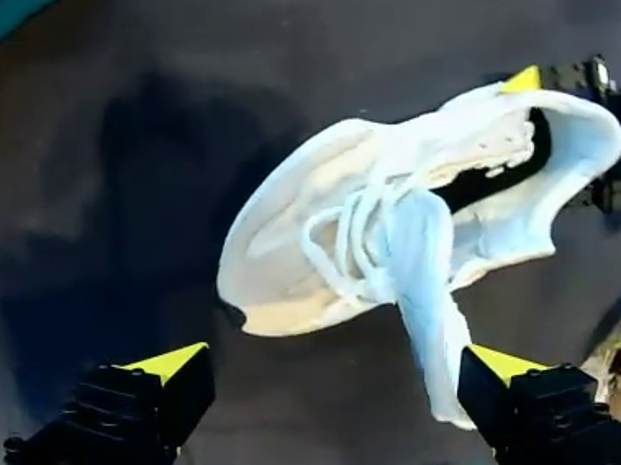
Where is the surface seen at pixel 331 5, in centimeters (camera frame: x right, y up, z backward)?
(1.2, 16.3, -21.1)

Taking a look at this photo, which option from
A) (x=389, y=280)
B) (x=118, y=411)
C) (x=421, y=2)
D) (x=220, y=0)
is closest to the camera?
(x=118, y=411)

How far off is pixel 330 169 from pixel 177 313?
0.15m

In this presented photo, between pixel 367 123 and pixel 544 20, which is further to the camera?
pixel 544 20

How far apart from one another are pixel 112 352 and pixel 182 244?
111 millimetres

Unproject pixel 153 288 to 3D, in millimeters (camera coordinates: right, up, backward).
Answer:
(-113, -41, -228)

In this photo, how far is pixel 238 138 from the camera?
0.22 m

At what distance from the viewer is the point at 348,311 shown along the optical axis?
189 millimetres

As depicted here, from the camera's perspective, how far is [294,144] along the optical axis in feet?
0.75

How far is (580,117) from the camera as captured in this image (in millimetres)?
177

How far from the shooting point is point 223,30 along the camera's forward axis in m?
0.20

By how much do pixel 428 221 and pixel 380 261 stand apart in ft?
0.10

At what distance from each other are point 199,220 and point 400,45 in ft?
0.64

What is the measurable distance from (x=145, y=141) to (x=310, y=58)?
126 mm

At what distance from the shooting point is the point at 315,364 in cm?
27.1

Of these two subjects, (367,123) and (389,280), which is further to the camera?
(367,123)

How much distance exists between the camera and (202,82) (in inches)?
8.12

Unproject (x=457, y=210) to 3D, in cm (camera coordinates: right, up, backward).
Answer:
(10.5, 1.5, -23.1)

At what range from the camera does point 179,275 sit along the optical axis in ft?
0.76

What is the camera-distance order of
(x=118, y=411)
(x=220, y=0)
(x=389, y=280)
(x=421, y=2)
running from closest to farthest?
1. (x=118, y=411)
2. (x=389, y=280)
3. (x=220, y=0)
4. (x=421, y=2)

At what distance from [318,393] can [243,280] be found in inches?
6.09

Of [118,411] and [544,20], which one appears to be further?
[544,20]

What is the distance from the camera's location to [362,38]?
222 mm
